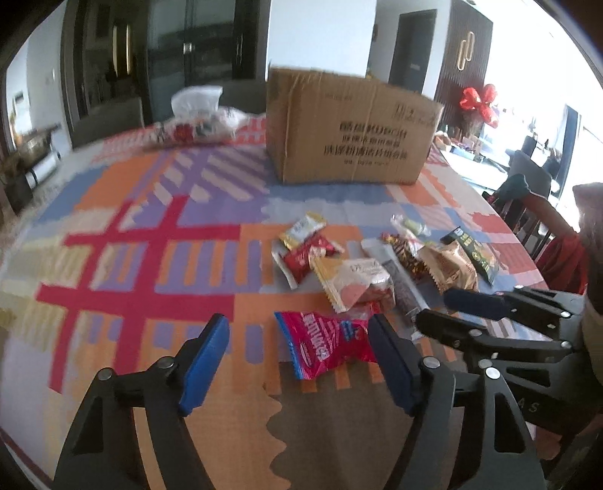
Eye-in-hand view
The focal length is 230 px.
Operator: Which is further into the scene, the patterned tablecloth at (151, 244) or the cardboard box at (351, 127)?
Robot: Between the patterned tablecloth at (151, 244) and the cardboard box at (351, 127), the object deeper in the scene is the cardboard box.
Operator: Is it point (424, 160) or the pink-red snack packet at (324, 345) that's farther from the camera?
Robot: Of point (424, 160) and the pink-red snack packet at (324, 345), the more remote from the camera is point (424, 160).
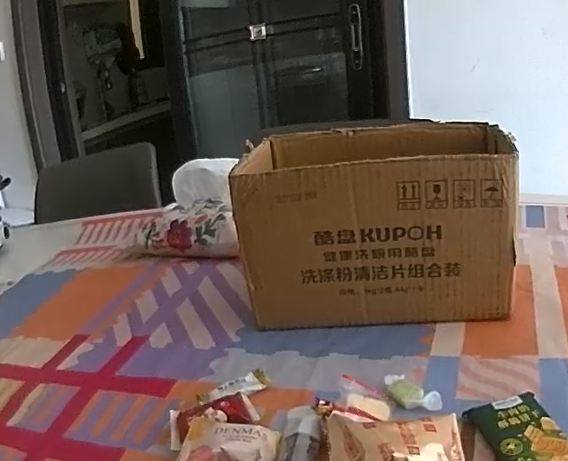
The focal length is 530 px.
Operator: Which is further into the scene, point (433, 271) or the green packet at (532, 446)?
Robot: Between point (433, 271) and the green packet at (532, 446), the object deeper in the scene is point (433, 271).
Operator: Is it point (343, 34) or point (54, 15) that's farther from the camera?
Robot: Of point (343, 34) and point (54, 15), the more remote from the camera is point (54, 15).
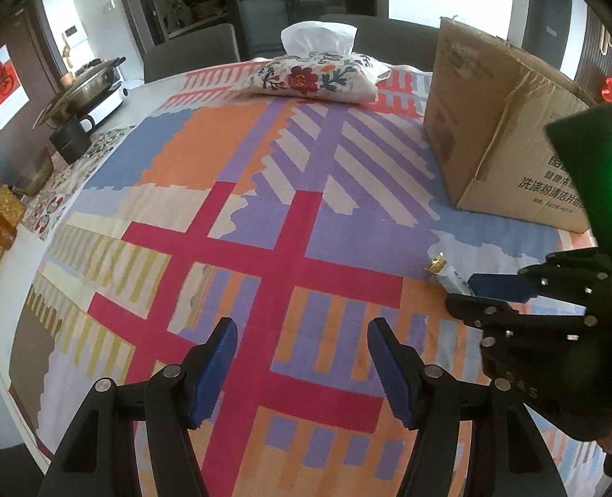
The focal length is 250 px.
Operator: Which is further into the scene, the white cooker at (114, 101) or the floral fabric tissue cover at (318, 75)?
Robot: Between the white cooker at (114, 101) and the floral fabric tissue cover at (318, 75), the object deeper in the scene is the white cooker.
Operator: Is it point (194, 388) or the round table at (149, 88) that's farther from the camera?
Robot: Of point (194, 388) and the round table at (149, 88), the more remote from the camera is the round table at (149, 88).
